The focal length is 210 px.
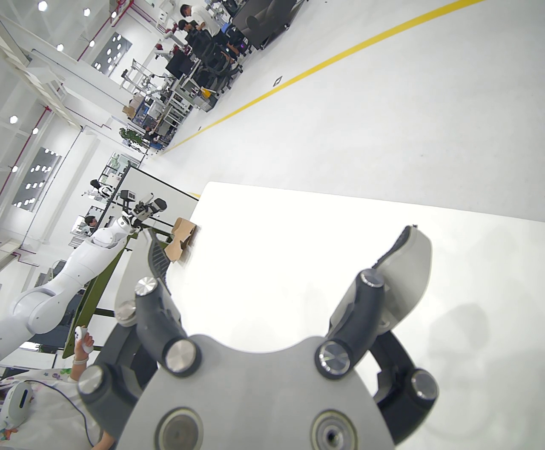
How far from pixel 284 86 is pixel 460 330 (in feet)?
8.310

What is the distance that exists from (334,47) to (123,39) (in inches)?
230.76

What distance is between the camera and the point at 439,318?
195 mm

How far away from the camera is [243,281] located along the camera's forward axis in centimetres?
44.7

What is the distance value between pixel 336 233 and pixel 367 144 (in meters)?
1.012

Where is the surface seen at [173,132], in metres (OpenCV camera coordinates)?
(-2.395, -1.965, 5.008)

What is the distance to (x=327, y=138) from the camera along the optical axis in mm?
1399

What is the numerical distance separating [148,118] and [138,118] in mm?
259

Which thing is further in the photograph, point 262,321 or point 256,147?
point 256,147

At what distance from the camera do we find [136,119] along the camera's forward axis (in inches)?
185.02

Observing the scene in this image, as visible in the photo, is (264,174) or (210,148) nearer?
(264,174)

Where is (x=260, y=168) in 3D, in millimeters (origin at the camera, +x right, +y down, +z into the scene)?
(-84, -391, 1854)

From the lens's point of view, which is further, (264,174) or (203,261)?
(264,174)

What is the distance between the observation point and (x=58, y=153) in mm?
5079

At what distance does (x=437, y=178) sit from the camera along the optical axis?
80.6 centimetres

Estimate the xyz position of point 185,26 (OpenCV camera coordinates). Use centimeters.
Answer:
(-144.4, -317.0, 332.3)

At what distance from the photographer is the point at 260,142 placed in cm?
205.8

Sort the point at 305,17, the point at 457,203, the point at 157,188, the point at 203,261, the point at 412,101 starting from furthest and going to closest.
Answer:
the point at 305,17 → the point at 157,188 → the point at 412,101 → the point at 457,203 → the point at 203,261

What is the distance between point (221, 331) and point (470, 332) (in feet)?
1.379

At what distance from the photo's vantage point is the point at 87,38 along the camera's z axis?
4384mm

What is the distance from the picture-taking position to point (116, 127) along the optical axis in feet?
17.439

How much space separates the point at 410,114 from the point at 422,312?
1149 mm

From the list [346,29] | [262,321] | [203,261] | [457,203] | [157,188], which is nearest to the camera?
[262,321]
